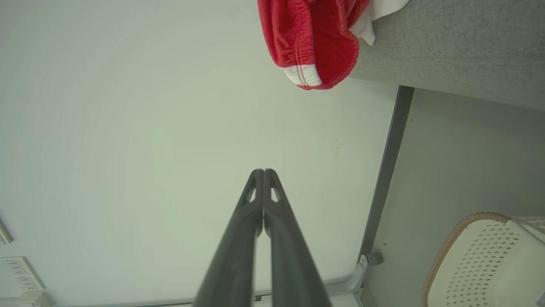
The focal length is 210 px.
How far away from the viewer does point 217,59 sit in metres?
0.486

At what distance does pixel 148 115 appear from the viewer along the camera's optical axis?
0.524 metres

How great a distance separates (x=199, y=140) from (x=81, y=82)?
0.950 ft

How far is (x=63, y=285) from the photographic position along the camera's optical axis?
2.372 ft

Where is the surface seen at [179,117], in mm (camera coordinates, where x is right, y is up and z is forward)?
(-242, 136, 538)

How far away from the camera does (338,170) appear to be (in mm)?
671

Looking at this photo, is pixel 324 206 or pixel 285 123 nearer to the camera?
pixel 285 123

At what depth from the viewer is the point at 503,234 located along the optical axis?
0.335 meters

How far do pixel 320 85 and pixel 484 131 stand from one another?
17.73 inches

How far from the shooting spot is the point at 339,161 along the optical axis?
2.154ft

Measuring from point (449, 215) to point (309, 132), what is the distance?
412mm

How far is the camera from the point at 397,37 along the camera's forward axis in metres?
0.195

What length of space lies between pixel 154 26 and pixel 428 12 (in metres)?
0.508

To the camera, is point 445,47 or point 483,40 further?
point 445,47

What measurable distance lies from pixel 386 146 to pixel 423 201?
0.191m

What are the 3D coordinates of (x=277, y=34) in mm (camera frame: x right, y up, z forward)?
(3, 109, 168)

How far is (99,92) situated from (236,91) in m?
0.324

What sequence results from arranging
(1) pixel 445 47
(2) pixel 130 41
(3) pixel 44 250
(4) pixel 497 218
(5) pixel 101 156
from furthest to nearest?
(3) pixel 44 250
(5) pixel 101 156
(2) pixel 130 41
(4) pixel 497 218
(1) pixel 445 47

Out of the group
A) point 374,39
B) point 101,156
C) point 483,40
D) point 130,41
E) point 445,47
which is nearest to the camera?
point 483,40

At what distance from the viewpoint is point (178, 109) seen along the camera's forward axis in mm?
529

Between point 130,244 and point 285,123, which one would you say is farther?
point 130,244

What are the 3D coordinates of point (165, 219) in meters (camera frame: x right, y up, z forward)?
(-0.352, -0.163, 0.675)

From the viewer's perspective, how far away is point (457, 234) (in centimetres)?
33.8
